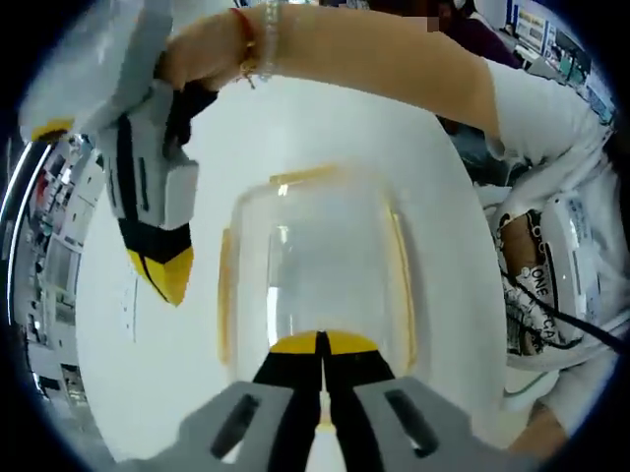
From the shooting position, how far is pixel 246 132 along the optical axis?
1.338ft

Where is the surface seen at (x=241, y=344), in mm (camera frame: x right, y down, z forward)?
(-107, 150, 242)

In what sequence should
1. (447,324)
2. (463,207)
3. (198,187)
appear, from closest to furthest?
1. (447,324)
2. (463,207)
3. (198,187)

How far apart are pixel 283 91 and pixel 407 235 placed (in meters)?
0.490

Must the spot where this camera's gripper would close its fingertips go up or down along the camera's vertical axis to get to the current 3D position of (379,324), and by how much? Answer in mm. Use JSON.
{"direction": "down", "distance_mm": 54}

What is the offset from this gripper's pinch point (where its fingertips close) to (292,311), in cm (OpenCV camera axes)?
(-3.1, 4.4, 12.1)

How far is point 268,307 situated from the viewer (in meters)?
0.257

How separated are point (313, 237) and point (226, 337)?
0.628ft

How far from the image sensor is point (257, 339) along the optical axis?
9.56 inches

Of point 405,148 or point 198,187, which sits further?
point 198,187

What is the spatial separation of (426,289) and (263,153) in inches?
14.17

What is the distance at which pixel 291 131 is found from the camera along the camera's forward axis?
0.382 m

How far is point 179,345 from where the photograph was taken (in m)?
0.249

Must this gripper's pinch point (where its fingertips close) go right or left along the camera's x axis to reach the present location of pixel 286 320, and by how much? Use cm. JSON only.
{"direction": "left", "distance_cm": 3.8}

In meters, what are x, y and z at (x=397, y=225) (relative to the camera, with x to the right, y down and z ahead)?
(0.107, -0.013, 0.273)

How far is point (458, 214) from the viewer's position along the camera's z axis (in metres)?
0.265

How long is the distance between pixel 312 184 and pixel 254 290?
0.182 meters

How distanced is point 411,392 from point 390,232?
0.235 meters

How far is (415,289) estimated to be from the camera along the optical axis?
0.780 feet

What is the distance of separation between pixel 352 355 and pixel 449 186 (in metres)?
0.314

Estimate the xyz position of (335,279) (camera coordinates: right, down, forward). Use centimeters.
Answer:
(1.9, 5.5, 25.1)

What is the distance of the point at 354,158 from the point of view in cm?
32.9

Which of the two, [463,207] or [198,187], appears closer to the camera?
[463,207]

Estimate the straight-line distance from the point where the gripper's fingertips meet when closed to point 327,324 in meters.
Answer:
0.120

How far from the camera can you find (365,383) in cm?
6.0

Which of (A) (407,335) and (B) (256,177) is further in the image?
(B) (256,177)

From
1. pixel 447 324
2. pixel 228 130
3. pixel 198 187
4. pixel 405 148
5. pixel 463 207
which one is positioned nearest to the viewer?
pixel 447 324
